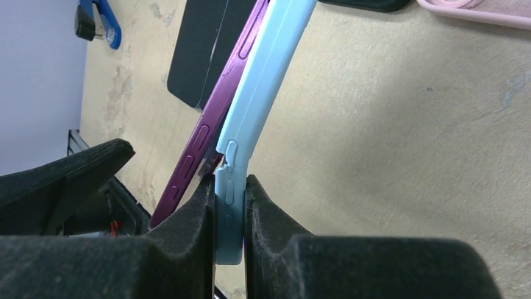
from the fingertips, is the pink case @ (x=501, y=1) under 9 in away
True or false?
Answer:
True.
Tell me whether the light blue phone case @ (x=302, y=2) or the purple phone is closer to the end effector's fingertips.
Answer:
Pretty sure it's the purple phone.
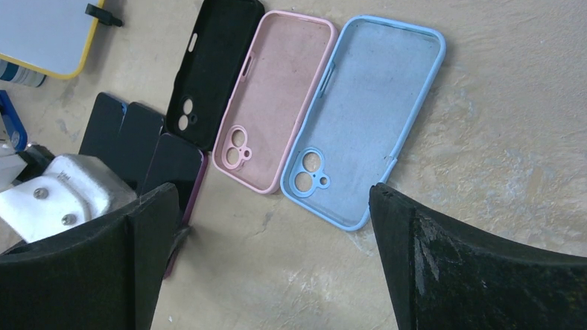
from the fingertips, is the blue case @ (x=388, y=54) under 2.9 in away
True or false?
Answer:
False.
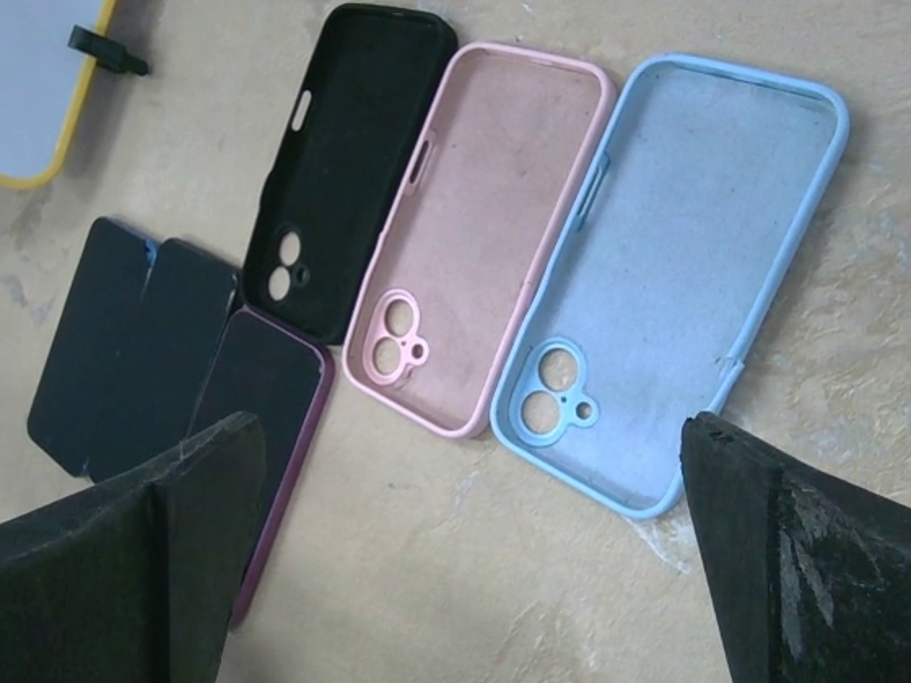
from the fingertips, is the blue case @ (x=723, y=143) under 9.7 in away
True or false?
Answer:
True.
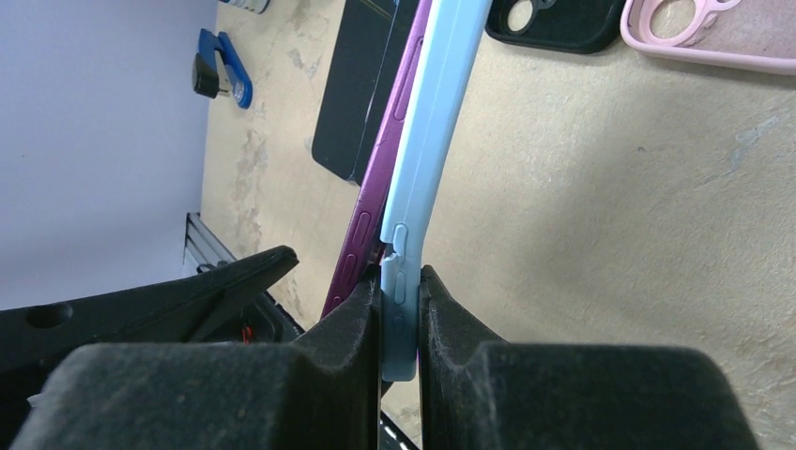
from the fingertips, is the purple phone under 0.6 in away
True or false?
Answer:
False.
